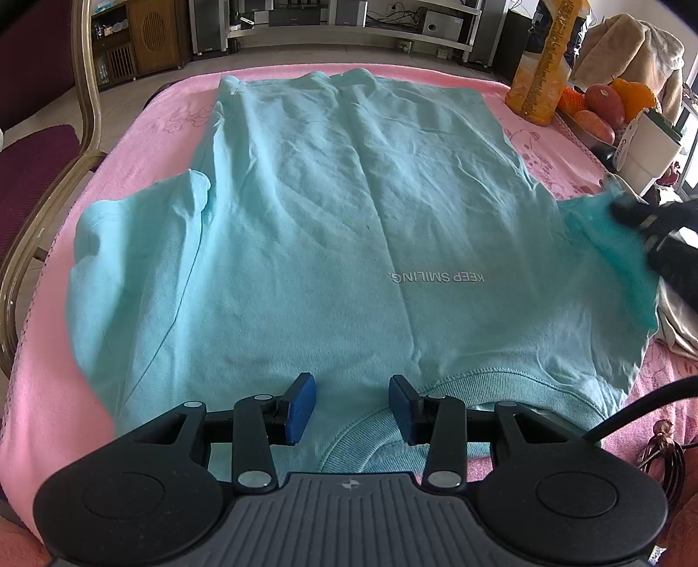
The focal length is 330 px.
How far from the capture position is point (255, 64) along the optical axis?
1.444 meters

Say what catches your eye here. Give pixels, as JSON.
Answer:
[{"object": "black cable", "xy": [644, 404]}]

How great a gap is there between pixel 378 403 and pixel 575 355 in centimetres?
14.0

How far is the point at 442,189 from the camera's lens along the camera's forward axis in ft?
0.840

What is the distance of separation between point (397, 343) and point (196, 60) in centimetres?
240.1

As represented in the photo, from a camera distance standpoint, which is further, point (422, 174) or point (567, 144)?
point (567, 144)

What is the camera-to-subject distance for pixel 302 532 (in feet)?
0.151

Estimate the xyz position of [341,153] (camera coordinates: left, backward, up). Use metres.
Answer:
(0.008, -0.269, 0.139)

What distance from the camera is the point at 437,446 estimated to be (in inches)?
2.89

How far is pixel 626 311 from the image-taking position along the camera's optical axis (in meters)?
0.202

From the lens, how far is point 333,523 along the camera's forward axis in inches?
1.92

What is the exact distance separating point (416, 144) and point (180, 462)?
0.324m

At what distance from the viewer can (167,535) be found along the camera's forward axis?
0.129 ft

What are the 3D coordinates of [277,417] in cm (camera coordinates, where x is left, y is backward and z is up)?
(2.3, -9.8, -3.5)

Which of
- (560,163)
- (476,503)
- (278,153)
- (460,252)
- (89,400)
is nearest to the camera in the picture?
(476,503)

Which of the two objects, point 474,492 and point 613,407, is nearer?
point 474,492

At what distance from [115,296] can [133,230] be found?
0.175 feet

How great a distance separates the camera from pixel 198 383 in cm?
15.3
